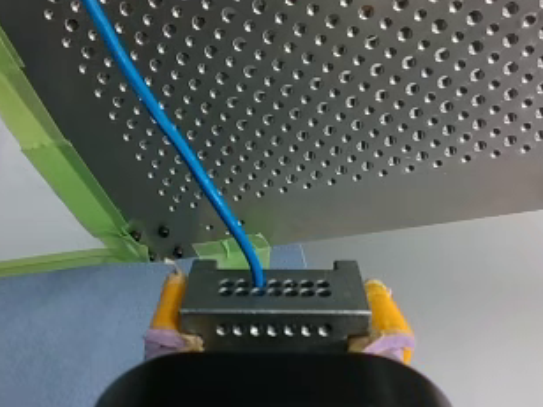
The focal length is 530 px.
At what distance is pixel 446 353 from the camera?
801 millimetres

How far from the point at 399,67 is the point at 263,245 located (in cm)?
21.0

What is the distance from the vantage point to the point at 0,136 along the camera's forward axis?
416 mm

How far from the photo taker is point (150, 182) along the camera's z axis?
0.438m

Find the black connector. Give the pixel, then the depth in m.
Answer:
[261,319], 0.113 m

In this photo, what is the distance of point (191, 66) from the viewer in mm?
355

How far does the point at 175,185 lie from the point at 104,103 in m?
0.089

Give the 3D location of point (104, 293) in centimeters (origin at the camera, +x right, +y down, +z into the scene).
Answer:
(-20.7, 11.2, 65.5)

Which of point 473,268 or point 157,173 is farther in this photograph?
point 473,268

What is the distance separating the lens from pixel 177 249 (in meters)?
0.495

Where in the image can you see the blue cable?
[159,115]

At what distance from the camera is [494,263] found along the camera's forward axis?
0.822 m

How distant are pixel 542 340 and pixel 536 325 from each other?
0.93 inches

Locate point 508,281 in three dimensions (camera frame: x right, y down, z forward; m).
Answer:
(0.361, 0.118, 0.810)

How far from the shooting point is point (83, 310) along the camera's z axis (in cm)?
66.3

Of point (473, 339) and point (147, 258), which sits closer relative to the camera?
point (147, 258)

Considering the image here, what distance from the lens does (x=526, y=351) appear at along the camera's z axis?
0.777 metres

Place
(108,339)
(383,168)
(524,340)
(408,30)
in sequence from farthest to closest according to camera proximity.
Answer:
(524,340)
(108,339)
(383,168)
(408,30)

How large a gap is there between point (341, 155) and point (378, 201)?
0.059 metres
